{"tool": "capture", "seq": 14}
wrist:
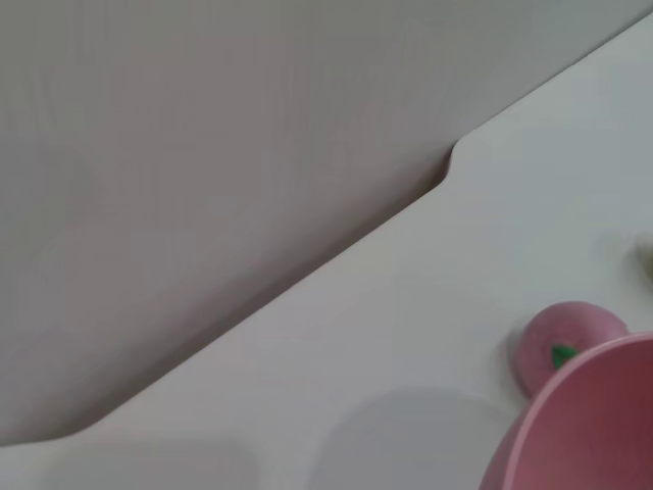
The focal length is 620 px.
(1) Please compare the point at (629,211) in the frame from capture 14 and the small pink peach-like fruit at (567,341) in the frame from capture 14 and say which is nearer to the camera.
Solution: The small pink peach-like fruit at (567,341) in the frame from capture 14.
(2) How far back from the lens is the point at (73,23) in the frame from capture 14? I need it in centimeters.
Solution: 21.7 cm.
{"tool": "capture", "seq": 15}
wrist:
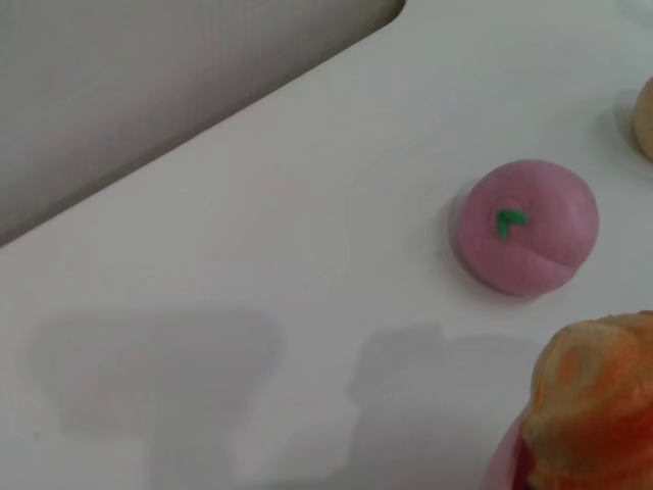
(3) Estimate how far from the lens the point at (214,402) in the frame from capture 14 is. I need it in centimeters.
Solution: 35.3 cm.
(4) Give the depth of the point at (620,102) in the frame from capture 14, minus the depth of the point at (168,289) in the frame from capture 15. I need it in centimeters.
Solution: 27.6 cm.
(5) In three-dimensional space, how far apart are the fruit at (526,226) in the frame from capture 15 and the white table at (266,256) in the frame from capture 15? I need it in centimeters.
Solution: 12.2 cm.
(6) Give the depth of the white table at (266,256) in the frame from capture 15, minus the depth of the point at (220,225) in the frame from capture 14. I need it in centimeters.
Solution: -4.8 cm.
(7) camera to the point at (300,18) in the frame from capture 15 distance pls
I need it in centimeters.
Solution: 37.0 cm.
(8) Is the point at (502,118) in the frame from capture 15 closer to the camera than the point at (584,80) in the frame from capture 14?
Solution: Yep.
